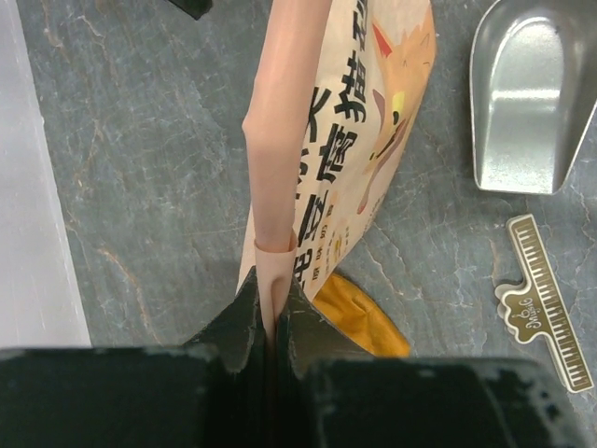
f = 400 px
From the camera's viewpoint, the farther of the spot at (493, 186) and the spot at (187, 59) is the spot at (187, 59).
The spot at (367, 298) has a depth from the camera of 0.384 metres.
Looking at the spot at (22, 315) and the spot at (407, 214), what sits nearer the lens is the spot at (407, 214).
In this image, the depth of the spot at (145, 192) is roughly 0.468 metres.
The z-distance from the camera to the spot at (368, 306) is 0.379 metres.
